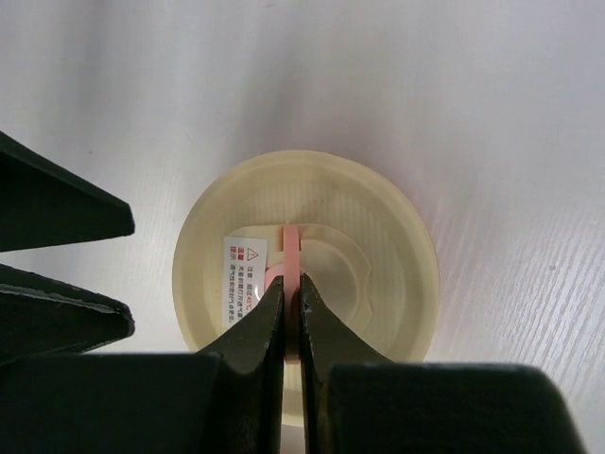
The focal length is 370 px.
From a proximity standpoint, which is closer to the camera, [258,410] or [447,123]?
[258,410]

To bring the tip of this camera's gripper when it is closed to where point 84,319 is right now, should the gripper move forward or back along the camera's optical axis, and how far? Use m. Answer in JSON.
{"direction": "back", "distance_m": 0.047}

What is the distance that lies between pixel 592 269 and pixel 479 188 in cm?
6.2

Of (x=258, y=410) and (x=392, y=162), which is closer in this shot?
(x=258, y=410)

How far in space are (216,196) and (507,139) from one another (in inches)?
5.53

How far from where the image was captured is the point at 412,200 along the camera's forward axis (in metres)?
0.196

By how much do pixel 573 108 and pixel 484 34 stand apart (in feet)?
0.177

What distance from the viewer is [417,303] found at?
138 millimetres

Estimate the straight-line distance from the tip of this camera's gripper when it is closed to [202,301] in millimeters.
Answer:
47

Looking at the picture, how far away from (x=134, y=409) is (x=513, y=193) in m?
0.191

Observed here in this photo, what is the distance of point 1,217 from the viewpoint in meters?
0.131

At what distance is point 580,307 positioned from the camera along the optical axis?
0.569 ft

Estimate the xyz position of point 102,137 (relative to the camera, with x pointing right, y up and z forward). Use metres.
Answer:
(-0.144, 0.066, 0.264)

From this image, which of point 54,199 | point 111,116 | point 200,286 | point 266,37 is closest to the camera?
point 54,199

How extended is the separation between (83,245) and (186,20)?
178mm

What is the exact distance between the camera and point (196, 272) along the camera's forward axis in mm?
167

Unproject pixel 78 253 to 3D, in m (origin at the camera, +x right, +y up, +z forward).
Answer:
(-0.171, -0.018, 0.282)

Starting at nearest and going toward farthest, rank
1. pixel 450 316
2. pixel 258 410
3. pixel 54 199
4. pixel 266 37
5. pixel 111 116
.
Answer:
1. pixel 258 410
2. pixel 54 199
3. pixel 450 316
4. pixel 266 37
5. pixel 111 116

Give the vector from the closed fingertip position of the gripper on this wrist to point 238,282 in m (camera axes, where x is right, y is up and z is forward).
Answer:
(-0.024, -0.002, 0.010)

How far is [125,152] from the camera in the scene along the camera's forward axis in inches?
10.16

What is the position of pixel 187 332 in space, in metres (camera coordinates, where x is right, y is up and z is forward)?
(-0.051, -0.046, 0.166)

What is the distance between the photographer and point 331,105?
20.6cm

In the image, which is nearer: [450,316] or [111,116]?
[450,316]

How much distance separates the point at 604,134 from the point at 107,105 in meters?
0.294

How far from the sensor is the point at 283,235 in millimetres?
149

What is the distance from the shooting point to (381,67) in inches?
7.68

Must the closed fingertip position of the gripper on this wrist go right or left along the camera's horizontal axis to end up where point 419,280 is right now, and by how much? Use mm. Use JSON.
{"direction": "right", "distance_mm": 47}
